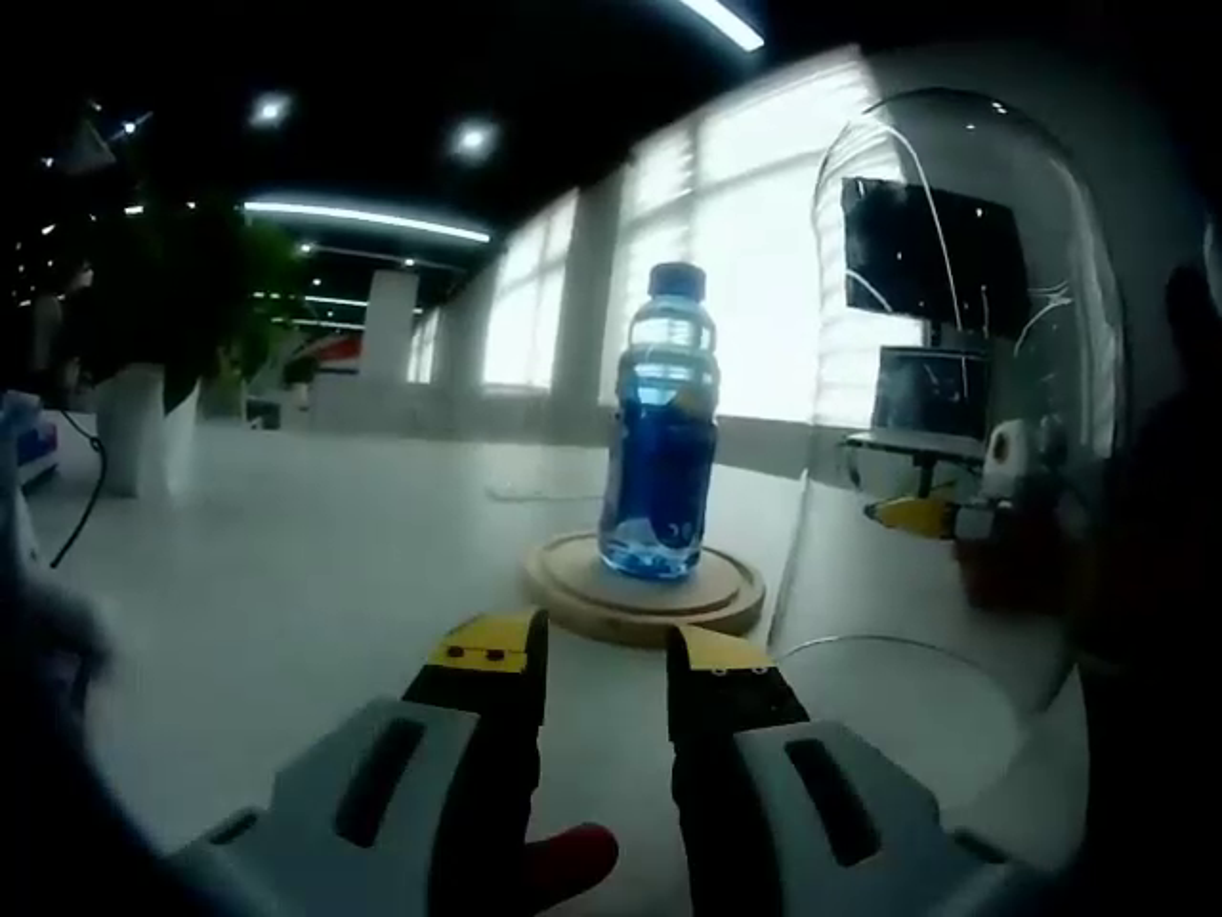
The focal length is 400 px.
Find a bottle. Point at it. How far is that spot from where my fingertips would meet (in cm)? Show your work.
Where the fingertips would meet: at (614, 598), depth ≈ 12.4 cm
Bottle: at (652, 526), depth ≈ 25.6 cm
Ahead = object depth - fingertip depth = 25.6 - 12.4 = 13.2 cm
Right of the fingertips ≈ 2.2 cm
Down from the fingertips ≈ 0.3 cm
Straight-line distance = √(ahead² + right² + down²) = √(13.2² + 2.2² + 0.3²) = 13.4 cm
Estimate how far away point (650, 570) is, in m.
0.260
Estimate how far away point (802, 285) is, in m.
1.406
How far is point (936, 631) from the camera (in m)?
0.198
